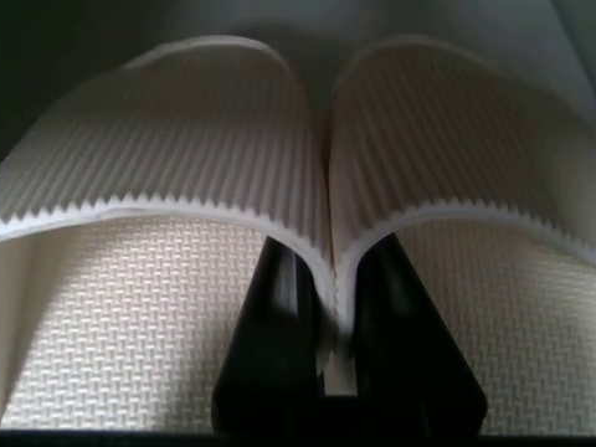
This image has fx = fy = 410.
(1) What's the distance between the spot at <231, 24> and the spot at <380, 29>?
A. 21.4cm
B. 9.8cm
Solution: B
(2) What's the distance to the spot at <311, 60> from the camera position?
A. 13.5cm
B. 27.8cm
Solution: B
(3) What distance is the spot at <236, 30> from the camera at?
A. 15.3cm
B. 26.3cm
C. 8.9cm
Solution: B
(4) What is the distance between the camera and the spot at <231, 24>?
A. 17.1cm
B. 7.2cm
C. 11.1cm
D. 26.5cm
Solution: D
